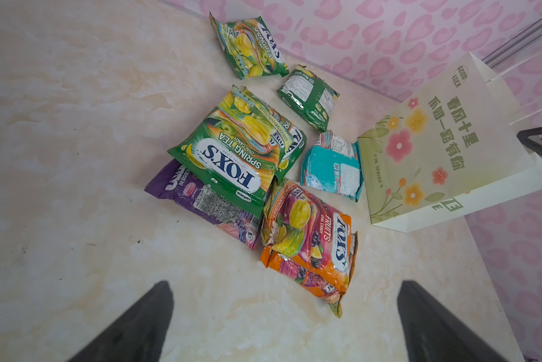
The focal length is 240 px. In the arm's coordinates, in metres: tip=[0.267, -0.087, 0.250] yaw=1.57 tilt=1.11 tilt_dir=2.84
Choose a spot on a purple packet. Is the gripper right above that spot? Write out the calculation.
Purple packet: pixel (176, 184)
Spot straight below the gripper: (173, 311)
Gap right in the picture ≈ -0.030 m
Gap up in the picture ≈ 0.128 m
Picture right, in the arm's axes = (cos(yaw), sin(yaw)) = (cos(1.57), sin(1.57)) = (0.001, 1.000)
Picture up, in the arm's axes = (-sin(yaw), cos(yaw)) = (-1.000, 0.001)
Move = gap right × picture right + gap up × picture up = -0.030 × (0.001, 1.000) + 0.128 × (-1.000, 0.001) = (-0.128, -0.030) m
Goal = tip + move = (0.267, -0.087) + (-0.128, -0.030) = (0.139, -0.117) m
Length of the move = √((-0.128)² + (-0.030)²) = 0.131 m
Lined up (within 0.02 m)? 0.131 ≥ 0.02, so no
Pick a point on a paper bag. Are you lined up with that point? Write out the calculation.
Paper bag: pixel (445, 159)
Spot straight below the gripper: (173, 311)
Gap right in the picture ≈ 0.352 m
Gap up in the picture ≈ 0.198 m
Picture right, in the arm's axes = (cos(yaw), sin(yaw)) = (cos(1.57), sin(1.57)) = (0.001, 1.000)
Picture up, in the arm's axes = (-sin(yaw), cos(yaw)) = (-1.000, 0.001)
Move = gap right × picture right + gap up × picture up = 0.352 × (0.001, 1.000) + 0.198 × (-1.000, 0.001) = (-0.198, 0.352) m
Goal = tip + move = (0.267, -0.087) + (-0.198, 0.352) = (0.069, 0.265) m
Length of the move = √((-0.198)² + 0.352²) = 0.404 m
Lined up (within 0.02 m)? 0.404 ≥ 0.02, so no
